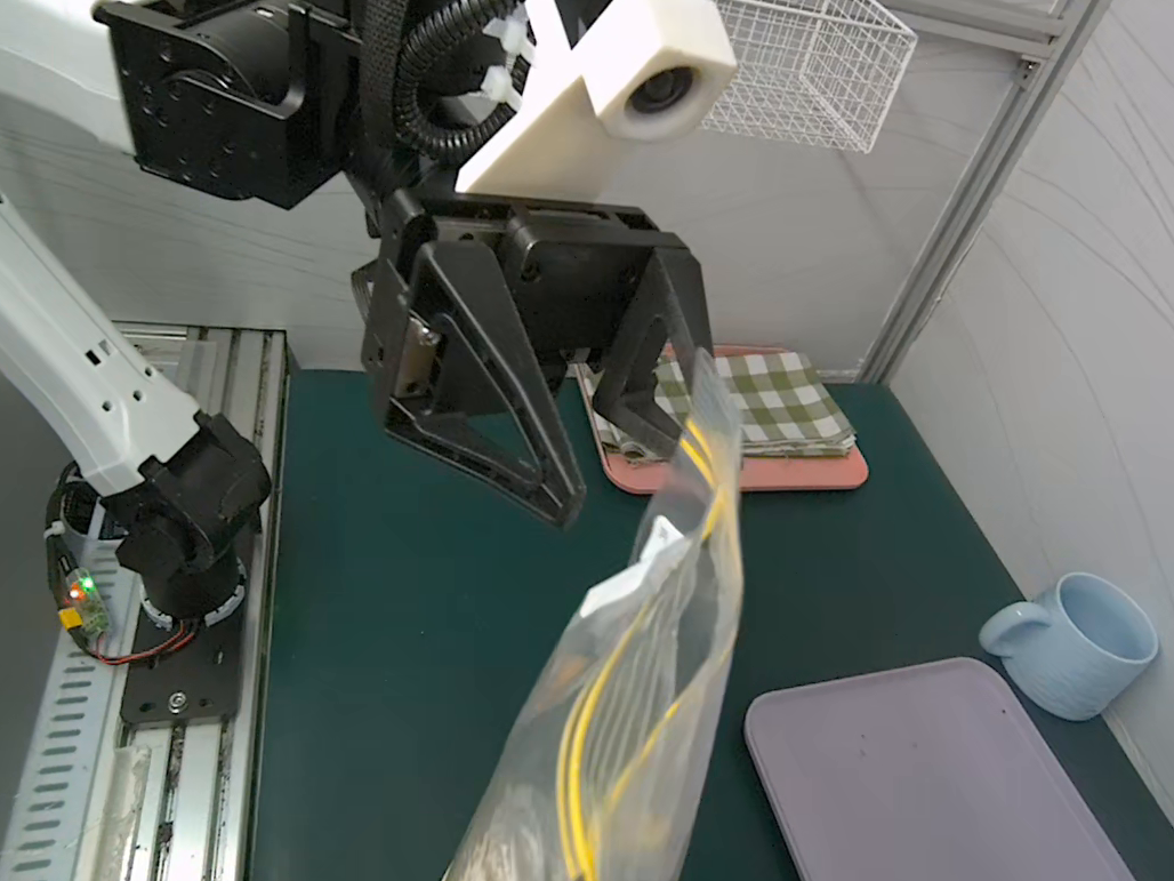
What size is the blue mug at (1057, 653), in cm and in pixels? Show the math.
Physical size ≈ 12.2 cm
Opposite edges: (1020, 689), (1122, 591)
Size in the image = sqrt((1122 - 1020)^2 + (689 - 591)^2) = 141 px
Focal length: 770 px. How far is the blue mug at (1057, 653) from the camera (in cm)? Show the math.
Distance from the camera = focal length * physical size / size in the image = 770 * 12.2 / 141 = 66.6 cm
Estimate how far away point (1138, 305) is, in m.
0.710
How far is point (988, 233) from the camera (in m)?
0.885
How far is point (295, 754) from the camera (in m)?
0.534
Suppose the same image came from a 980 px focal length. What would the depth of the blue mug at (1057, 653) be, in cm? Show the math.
Distance from the camera = focal length * physical size / size in the image = 980 * 12.2 / 141 = 84.8 cm
